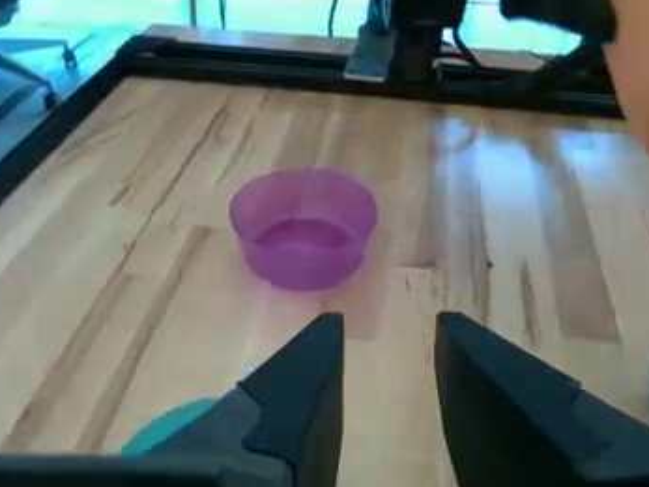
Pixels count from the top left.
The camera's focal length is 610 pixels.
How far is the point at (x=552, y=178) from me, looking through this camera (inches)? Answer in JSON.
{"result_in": 24.8}

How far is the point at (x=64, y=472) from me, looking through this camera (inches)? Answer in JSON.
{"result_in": 1.4}

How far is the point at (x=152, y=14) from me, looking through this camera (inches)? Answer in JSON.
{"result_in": 134.0}

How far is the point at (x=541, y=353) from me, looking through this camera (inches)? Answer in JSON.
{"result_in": 17.3}

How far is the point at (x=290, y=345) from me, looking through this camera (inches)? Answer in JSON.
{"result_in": 3.6}

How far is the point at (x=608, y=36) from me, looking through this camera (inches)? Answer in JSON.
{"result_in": 9.8}

